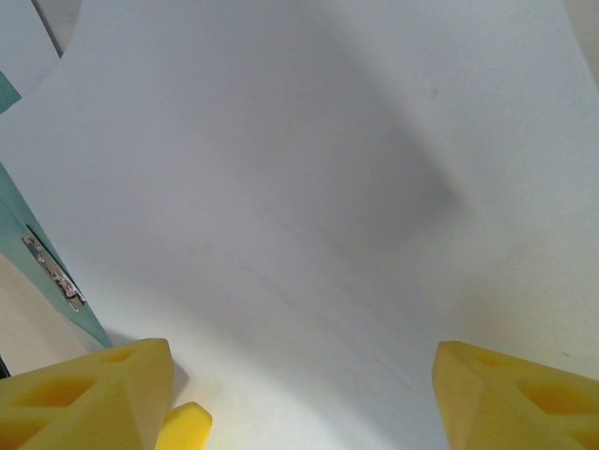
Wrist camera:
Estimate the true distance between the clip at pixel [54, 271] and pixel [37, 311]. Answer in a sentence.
In the real scene, the clip at pixel [54, 271] and pixel [37, 311] are separated by 519 mm, point to point.

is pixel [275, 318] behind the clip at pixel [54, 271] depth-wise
no

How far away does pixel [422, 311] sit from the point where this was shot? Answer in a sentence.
The estimated depth of pixel [422, 311] from the camera is 102 mm.

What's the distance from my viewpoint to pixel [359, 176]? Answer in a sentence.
The range from the camera to pixel [359, 176] is 92 mm.

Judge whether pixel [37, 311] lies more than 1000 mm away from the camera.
no

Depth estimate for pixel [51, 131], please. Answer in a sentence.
In camera coordinates, pixel [51, 131] has a depth of 203 mm.

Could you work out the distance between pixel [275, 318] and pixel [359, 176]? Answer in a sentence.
Going straight from pixel [275, 318] to pixel [359, 176] covers 85 mm.

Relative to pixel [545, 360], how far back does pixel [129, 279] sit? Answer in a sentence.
Pixel [129, 279] is farther from the camera than pixel [545, 360] by 166 mm.

